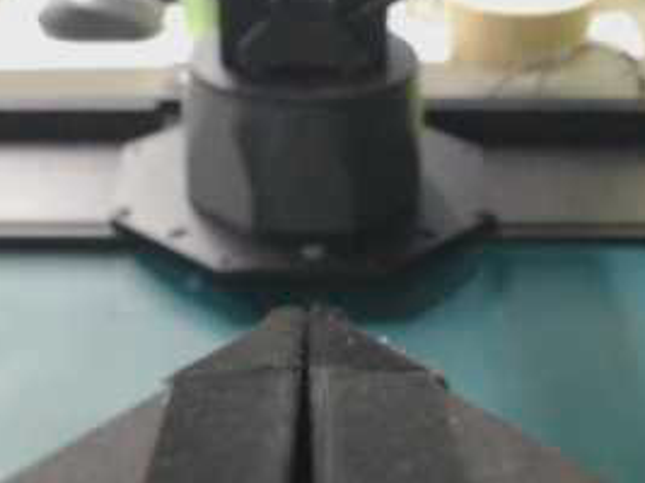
### Estimate how far from the lens the spot at pixel (102, 15) is.
The camera is 39.6 inches from the spot at pixel (102, 15).

### Estimate how far from the lens the spot at pixel (35, 42) is.
The camera is 39.5 inches from the spot at pixel (35, 42).

### Estimate how far from the lens the spot at pixel (638, 143) is.
The camera is 30.2 inches from the spot at pixel (638, 143).

